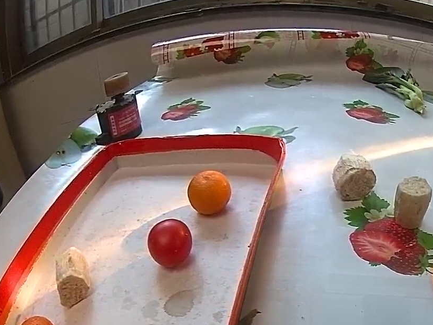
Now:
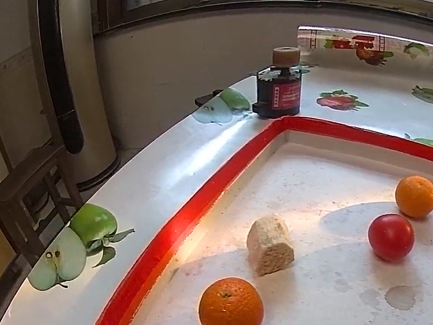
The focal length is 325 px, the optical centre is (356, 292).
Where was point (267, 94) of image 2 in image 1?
[107, 124]
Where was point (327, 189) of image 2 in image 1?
[136, 208]
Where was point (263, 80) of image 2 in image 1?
[100, 113]
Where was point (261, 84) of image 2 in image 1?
[101, 116]
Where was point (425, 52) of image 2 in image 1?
[277, 38]
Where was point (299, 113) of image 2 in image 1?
[141, 133]
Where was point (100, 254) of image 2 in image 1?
out of view
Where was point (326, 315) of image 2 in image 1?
out of view
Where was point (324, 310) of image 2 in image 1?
out of view
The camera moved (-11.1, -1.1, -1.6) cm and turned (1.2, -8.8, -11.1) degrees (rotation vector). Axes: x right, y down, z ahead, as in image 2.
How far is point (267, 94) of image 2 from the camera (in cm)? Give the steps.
Match in image 1: (107, 124)
Lens distortion: too large to triangulate
Depth by eye ≈ 33.3 cm
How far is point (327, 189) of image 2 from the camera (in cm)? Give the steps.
Match in image 1: (136, 208)
Lens distortion: too large to triangulate
Depth by eye ≈ 27.2 cm
